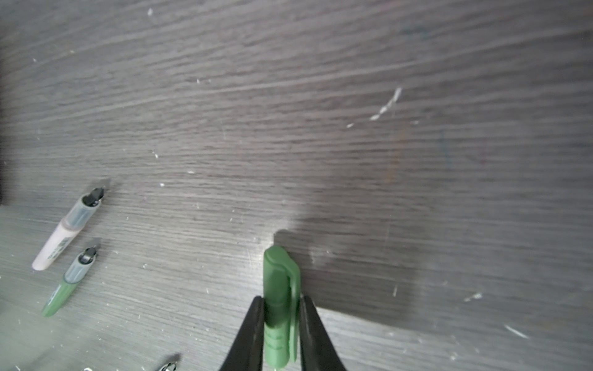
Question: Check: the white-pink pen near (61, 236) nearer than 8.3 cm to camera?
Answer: no

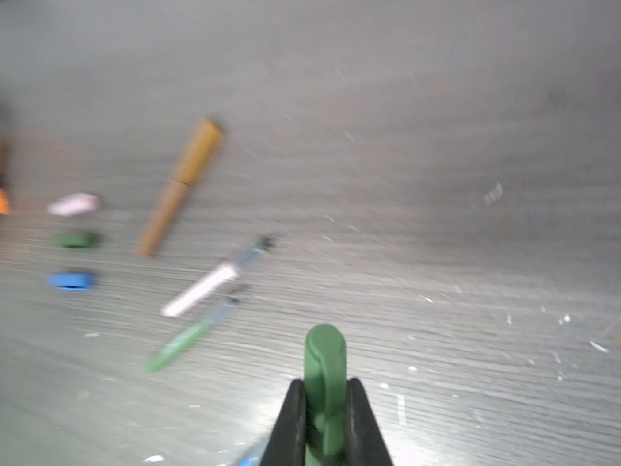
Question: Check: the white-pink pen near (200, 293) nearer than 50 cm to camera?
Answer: yes

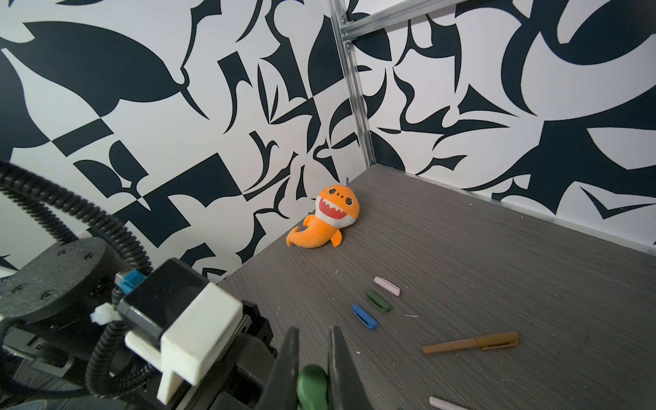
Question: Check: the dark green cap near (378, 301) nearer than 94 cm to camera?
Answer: yes

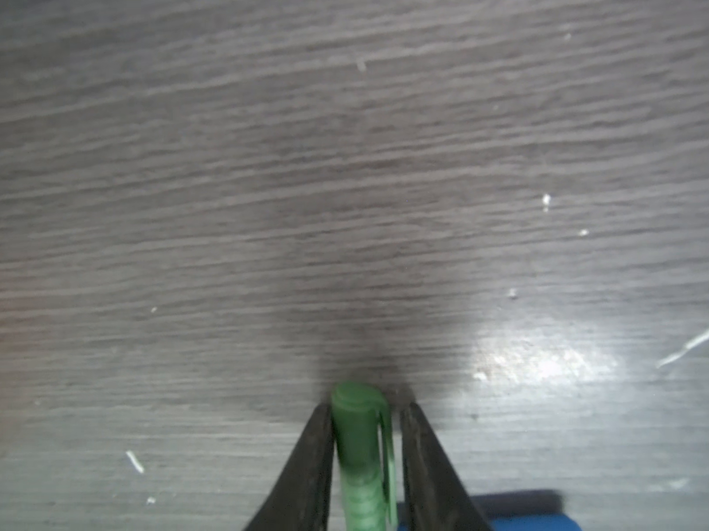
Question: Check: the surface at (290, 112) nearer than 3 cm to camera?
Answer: no

